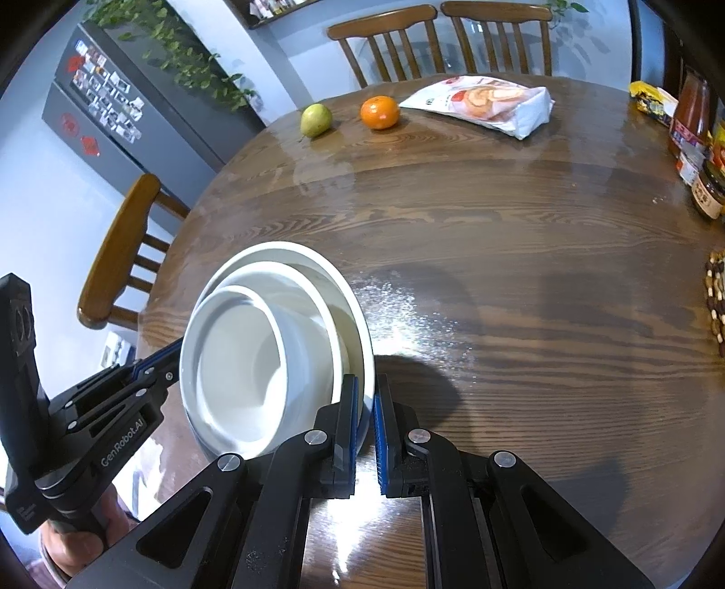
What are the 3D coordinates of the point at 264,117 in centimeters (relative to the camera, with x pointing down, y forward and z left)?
(-102.5, 116.7, 50.5)

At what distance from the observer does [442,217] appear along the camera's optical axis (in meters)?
0.264

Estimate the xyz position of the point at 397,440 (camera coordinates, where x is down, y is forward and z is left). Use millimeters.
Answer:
(40, 78, -11)

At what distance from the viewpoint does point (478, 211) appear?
0.826 feet

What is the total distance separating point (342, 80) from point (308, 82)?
18.4 cm

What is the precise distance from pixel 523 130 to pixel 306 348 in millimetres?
354

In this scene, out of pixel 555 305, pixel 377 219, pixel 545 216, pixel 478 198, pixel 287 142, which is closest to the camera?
pixel 555 305

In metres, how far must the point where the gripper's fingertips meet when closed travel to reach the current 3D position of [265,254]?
0.088

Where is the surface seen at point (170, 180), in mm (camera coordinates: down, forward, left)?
(-671, 1088, 978)

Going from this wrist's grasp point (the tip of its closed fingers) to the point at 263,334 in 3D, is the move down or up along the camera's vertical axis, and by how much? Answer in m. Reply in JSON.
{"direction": "up", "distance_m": 0.022}

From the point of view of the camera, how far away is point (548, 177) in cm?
23.6

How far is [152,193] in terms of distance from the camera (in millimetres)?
527

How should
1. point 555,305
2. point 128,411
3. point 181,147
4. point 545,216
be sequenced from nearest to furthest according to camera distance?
point 128,411 → point 555,305 → point 545,216 → point 181,147

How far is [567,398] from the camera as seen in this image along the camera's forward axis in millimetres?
160

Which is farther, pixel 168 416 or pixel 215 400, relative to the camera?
pixel 168 416

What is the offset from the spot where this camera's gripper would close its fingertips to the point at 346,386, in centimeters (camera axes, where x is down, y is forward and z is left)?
(-0.7, -2.5, 0.6)

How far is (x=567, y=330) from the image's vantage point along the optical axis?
0.179 metres

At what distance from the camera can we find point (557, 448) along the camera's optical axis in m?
0.148

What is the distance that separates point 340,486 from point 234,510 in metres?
0.030

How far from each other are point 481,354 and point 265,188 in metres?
0.405

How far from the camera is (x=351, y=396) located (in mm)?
99

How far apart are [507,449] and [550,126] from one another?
409mm

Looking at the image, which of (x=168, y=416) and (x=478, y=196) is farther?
(x=168, y=416)

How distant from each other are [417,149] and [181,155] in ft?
3.853

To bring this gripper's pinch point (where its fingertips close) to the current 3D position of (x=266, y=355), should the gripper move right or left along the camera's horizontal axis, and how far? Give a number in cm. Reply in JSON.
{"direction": "left", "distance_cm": 5.7}

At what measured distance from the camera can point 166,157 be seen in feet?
3.063

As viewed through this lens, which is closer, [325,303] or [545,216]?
[325,303]
